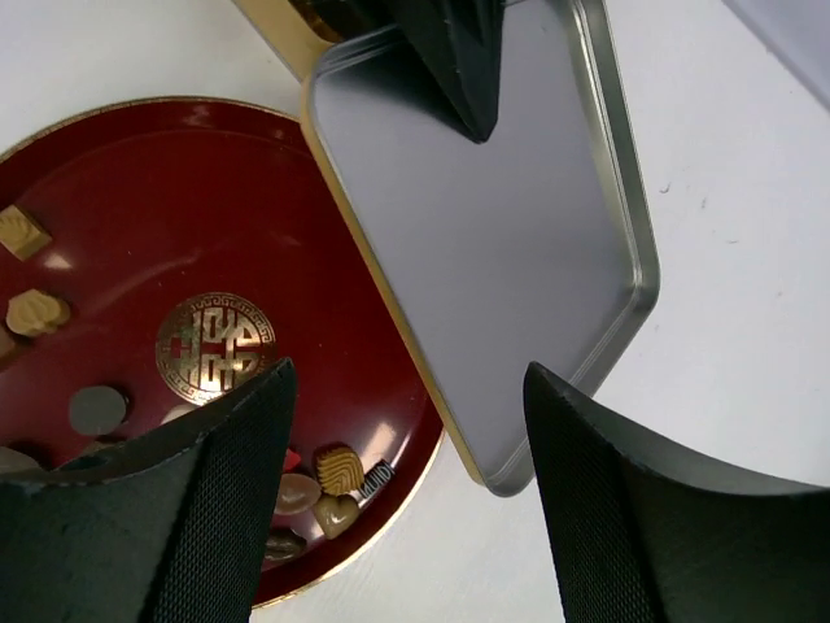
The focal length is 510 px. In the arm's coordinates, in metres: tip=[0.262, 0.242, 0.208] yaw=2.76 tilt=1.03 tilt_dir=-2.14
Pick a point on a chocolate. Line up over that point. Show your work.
Chocolate: pixel (301, 492)
Where the gripper would land: (325, 374)
Offset right in the image ≈ -0.014 m
Offset up in the image ≈ -0.072 m
Image right, in the arm's axes = (cos(yaw), sin(yaw)) = (cos(2.76), sin(2.76)) = (-0.928, 0.372)
Image up, in the arm's axes = (-sin(yaw), cos(yaw)) = (-0.372, -0.928)
Move = offset right × image right + offset up × image up = -0.014 × (-0.928, 0.372) + (-0.072) × (-0.372, -0.928) = (0.040, 0.062) m
Target = tip + move = (0.262, 0.242) + (0.040, 0.062) = (0.302, 0.304) m
Length of the move = √(0.040² + 0.062²) = 0.074 m
Already lined up (within 0.02 m)? 0.074 ≥ 0.02, so no
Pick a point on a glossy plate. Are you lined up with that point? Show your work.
Glossy plate: pixel (174, 201)
Where the gripper would land: (325, 374)
Offset right in the image ≈ -0.097 m
Offset up in the image ≈ 0.105 m
Image right, in the arm's axes = (cos(yaw), sin(yaw)) = (cos(2.76), sin(2.76)) = (-0.928, 0.372)
Image up, in the arm's axes = (-sin(yaw), cos(yaw)) = (-0.372, -0.928)
Move = offset right × image right + offset up × image up = -0.097 × (-0.928, 0.372) + 0.105 × (-0.372, -0.928) = (0.051, -0.134) m
Target = tip + move = (0.262, 0.242) + (0.051, -0.134) = (0.313, 0.108) m
Length of the move = √(0.051² + (-0.134)²) = 0.143 m
Lined up (within 0.02 m)? 0.143 ≥ 0.02, so no
